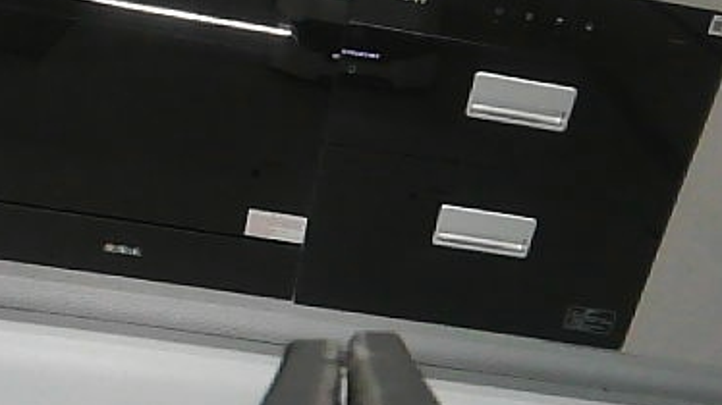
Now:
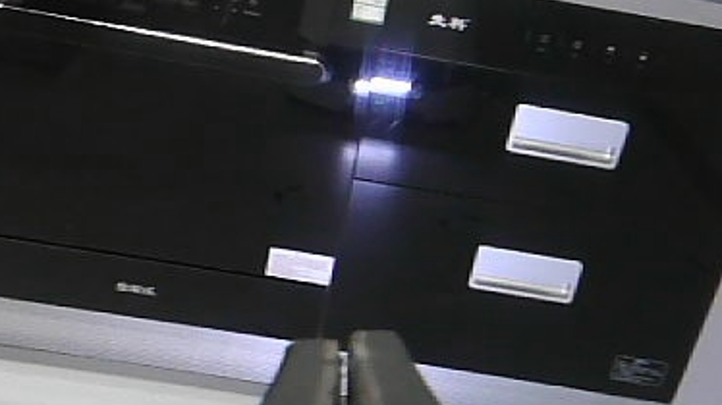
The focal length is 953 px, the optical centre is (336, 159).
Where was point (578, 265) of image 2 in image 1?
[532, 221]
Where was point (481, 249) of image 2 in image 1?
[444, 208]
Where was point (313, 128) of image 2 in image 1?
[289, 96]
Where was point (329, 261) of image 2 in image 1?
[302, 221]
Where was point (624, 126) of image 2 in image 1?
[572, 91]
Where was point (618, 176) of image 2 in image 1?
[568, 138]
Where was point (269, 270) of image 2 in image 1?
[247, 231]
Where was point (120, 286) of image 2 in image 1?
[108, 247]
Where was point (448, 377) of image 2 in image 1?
[414, 328]
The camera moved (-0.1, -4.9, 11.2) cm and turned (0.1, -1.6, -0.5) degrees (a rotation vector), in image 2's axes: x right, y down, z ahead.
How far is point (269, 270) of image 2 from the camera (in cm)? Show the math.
Match in image 1: (247, 231)
Lens distortion: small
With the camera's turn undone = (247, 231) rotated by (-0.1, 1.6, 0.5) degrees = (273, 232)
Shift in y = 232 − 270 = -38 px
Pixels from centre = 232 − 159 = 73 px
Depth = (focal length × move down − pixels from centre × move ahead) ÷ shift = (953 × (-4.9) − 73 × 11.2) ÷ (-38) = (-4669.7 − 817.6) ÷ (-38) = -5487.3 ÷ (-38) = 144.4 cm
